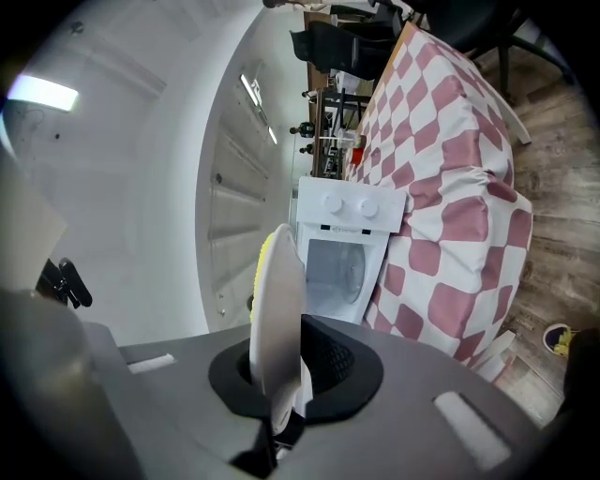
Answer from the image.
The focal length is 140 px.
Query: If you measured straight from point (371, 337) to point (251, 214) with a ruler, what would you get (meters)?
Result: 4.86 m
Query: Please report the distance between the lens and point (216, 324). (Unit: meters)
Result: 1.68 m
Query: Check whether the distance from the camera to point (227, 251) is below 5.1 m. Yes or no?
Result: yes
